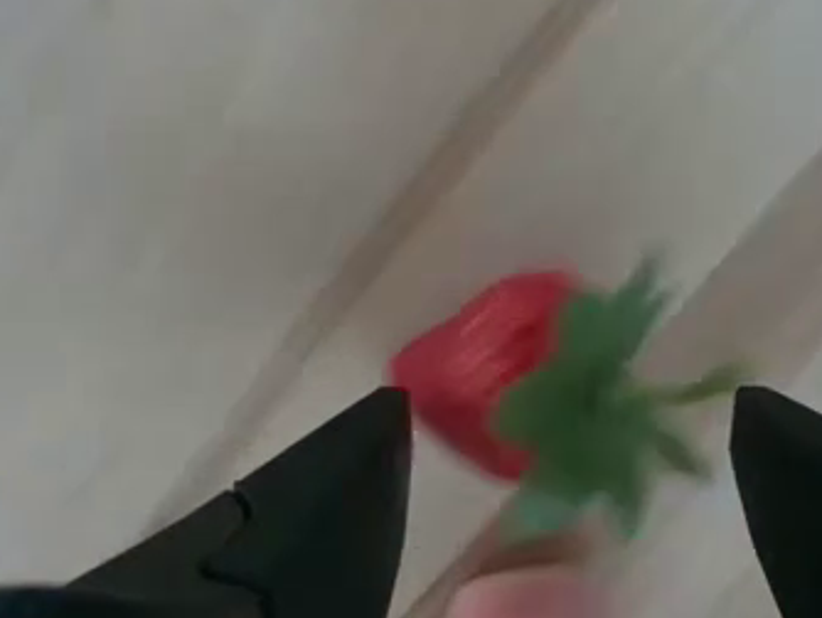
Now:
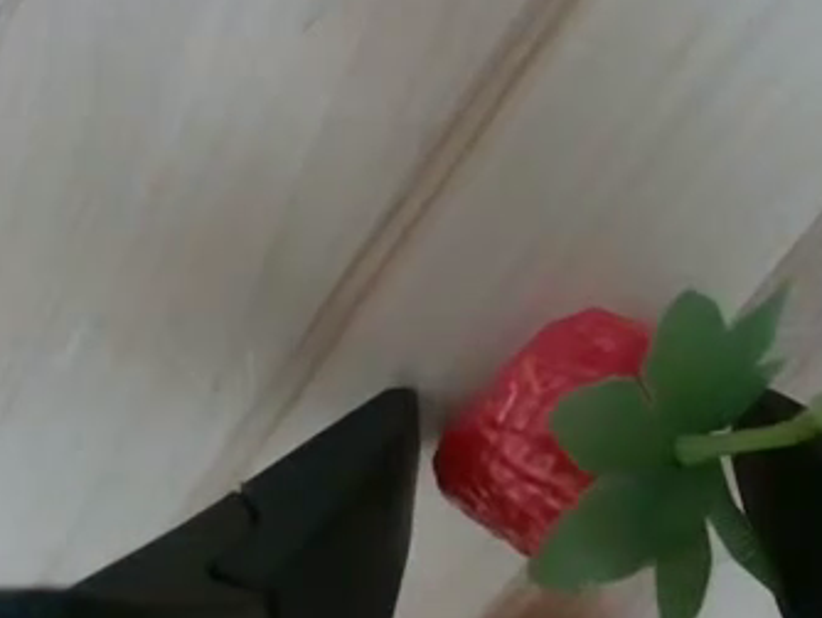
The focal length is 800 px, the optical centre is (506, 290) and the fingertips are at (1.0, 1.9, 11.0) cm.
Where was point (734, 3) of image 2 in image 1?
[725, 7]
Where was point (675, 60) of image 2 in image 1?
[673, 53]
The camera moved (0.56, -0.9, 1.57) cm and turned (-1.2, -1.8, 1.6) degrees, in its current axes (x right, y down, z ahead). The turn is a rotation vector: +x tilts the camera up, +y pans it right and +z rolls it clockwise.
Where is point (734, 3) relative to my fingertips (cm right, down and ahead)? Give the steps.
Same point in image 1: (725, 7)
Lens distortion: small
With the camera's turn undone = (725, 7) rotated by (1.2, 1.8, -1.6) degrees = (746, -21)
Disparity in y = -21 − 3 = -24 px
Pixels from centre = -21 − 290 = -311 px
Depth = (focal length × move down − pixels from centre × move ahead) ÷ disparity = (800 × (-0.9) − (-311) × 1.57) ÷ (-24) = (-720 − (-488.27)) ÷ (-24) = -231.73 ÷ (-24) = 9.7 cm
Right of the camera = (x − centre x) × depth ÷ focal length = (734 − 506) × 9.7 ÷ 800 = 2.8 cm
Down from the camera = (y − centre y) × depth ÷ focal length = (3 − 290) × 9.7 ÷ 800 = -3.5 cm
From the fingertips = (right, down, depth) − fingertips = (2.8, -3.5, 9.7) − (1.0, 1.9, 11.0) = (1.8, -5.4, -1.3) cm
Is that point where the fingertips would close? no
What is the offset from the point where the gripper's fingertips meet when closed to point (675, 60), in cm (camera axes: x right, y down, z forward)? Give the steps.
Same point in image 1: (673, 53)
Lens distortion: small
With the camera's turn undone = (673, 53) rotated by (1.2, 1.8, -1.6) degrees = (694, 28)
Disparity in y = 28 − 60 = -32 px
Pixels from centre = 28 − 290 = -262 px
Depth = (focal length × move down − pixels from centre × move ahead) ÷ disparity = (800 × (-0.9) − (-262) × 1.57) ÷ (-32) = (-720 − (-411.34)) ÷ (-32) = -308.66 ÷ (-32) = 9.6 cm
Right of the camera = (x − centre x) × depth ÷ focal length = (675 − 506) × 9.6 ÷ 800 = 2.0 cm
Down from the camera = (y − centre y) × depth ÷ focal length = (60 − 290) × 9.6 ÷ 800 = -2.8 cm
From the fingertips = (right, down, depth) − fingertips = (2.0, -2.8, 9.6) − (1.0, 1.9, 11.0) = (1.0, -4.7, -1.4) cm
Is that point where the fingertips would close? no
